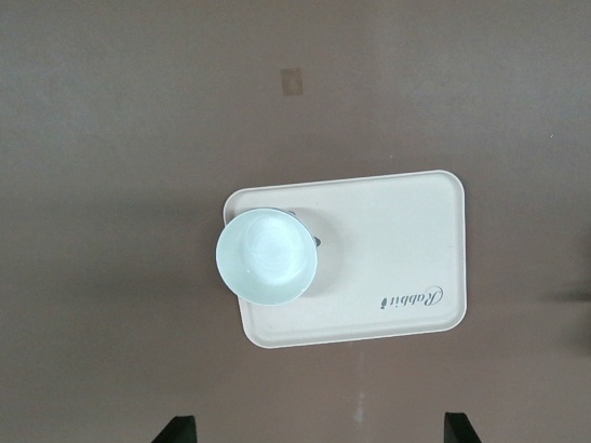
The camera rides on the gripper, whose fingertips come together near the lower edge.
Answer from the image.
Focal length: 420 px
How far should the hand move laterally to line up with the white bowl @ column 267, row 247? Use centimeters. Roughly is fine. left: 9 cm
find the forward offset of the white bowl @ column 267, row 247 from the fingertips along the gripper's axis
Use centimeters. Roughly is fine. ~37 cm
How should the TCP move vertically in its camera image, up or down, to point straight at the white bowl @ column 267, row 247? up
